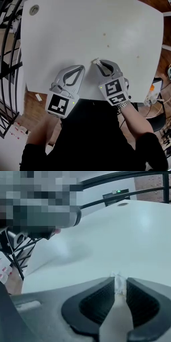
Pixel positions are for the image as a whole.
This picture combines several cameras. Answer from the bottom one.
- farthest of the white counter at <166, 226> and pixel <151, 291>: The white counter at <166, 226>.
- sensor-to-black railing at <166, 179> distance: 0.366 metres.
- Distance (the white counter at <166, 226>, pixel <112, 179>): 0.682 metres.
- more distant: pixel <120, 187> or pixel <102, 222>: Pixel <120, 187>.
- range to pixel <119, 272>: 0.136 metres.
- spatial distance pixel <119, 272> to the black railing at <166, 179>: 1.074 metres.
